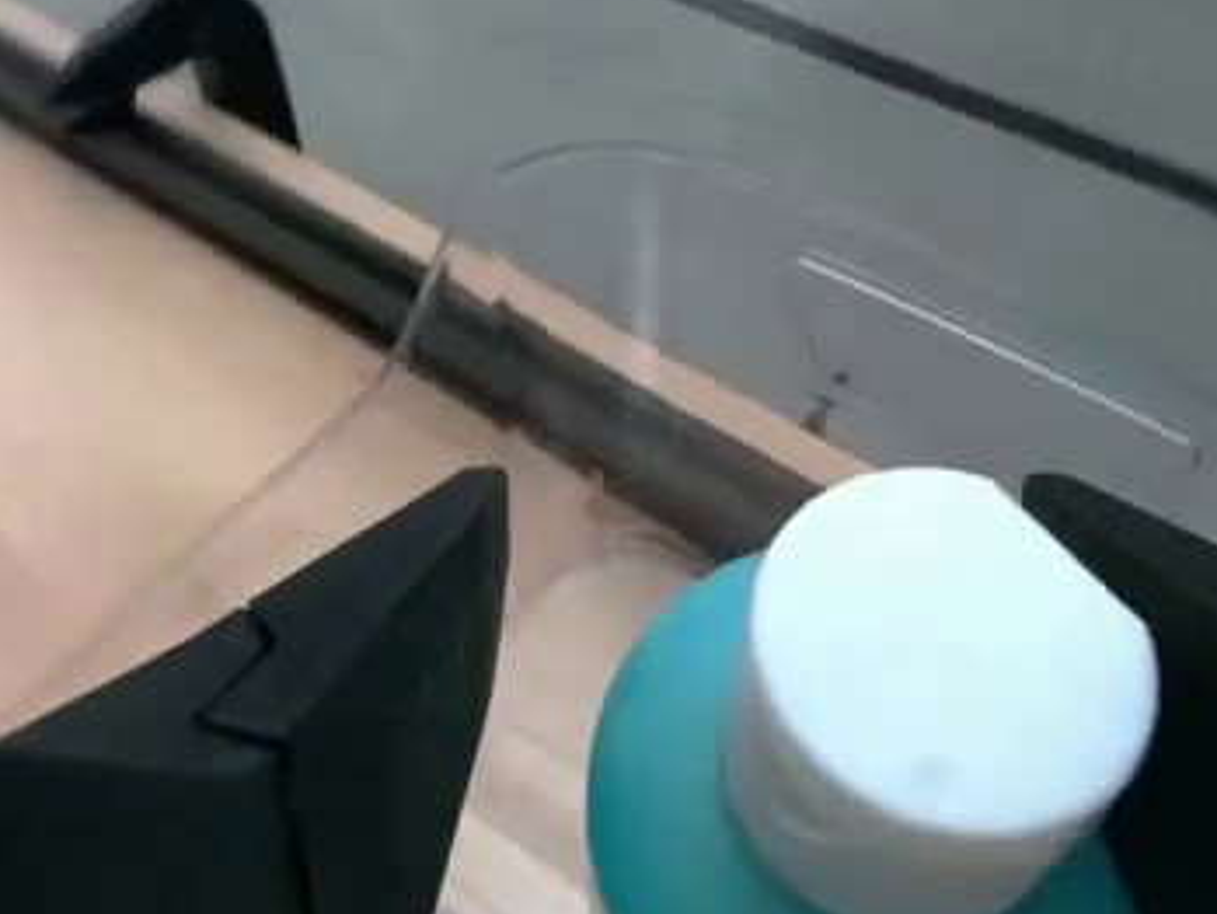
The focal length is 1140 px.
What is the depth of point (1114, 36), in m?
1.889
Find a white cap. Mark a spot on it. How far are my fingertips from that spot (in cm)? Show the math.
Where the fingertips would meet: at (768, 520), depth ~ 10.9 cm
White cap: at (943, 723), depth ~ 6.9 cm
Forward = object depth - fingertip depth = 6.9 - 10.9 = -4.0 cm
Right of the fingertips ~ 0.7 cm
Down from the fingertips ~ 0.6 cm
Total distance = sqrt(forward**2 + right**2 + down**2) = sqrt((-4.0)**2 + 0.7**2 + 0.6**2) = 4.1 cm
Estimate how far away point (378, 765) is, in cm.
7.3
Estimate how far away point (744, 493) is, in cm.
26.5
